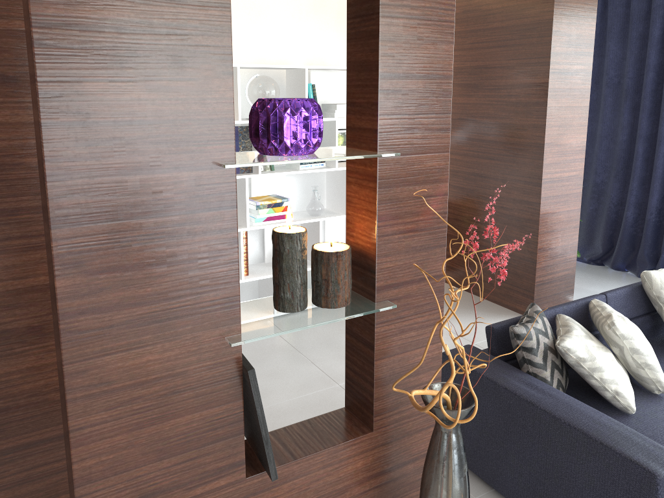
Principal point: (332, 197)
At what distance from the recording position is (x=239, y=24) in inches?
154

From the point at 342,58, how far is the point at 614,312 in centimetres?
263

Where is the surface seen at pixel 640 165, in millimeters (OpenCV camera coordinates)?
(2723, -290, 5047)

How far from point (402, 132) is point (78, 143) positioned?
56 cm

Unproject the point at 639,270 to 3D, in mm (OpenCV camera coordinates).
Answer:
(2751, 645, 5120)

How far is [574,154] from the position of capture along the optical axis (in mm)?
4158

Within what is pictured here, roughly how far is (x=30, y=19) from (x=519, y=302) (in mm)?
4122

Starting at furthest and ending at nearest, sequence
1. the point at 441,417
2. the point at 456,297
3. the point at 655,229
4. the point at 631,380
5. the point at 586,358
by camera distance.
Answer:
the point at 655,229 > the point at 441,417 > the point at 631,380 > the point at 586,358 > the point at 456,297

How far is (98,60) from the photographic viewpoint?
0.79 meters

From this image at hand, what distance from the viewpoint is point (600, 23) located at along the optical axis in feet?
17.3

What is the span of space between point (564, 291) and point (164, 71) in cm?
415

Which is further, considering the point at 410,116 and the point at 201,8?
the point at 410,116

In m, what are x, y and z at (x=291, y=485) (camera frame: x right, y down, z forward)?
(-0.08, 0.54, 1.07)

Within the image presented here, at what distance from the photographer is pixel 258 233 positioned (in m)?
4.24

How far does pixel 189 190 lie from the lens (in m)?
0.88

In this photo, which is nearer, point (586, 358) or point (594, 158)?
point (586, 358)

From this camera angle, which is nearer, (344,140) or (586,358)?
(586,358)

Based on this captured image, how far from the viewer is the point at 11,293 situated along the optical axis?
75.0 inches

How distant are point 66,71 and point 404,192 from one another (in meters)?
0.61

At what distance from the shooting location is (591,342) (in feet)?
8.27

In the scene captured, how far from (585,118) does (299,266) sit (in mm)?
3716

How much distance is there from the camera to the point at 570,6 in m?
3.89

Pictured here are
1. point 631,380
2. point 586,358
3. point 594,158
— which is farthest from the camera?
point 594,158
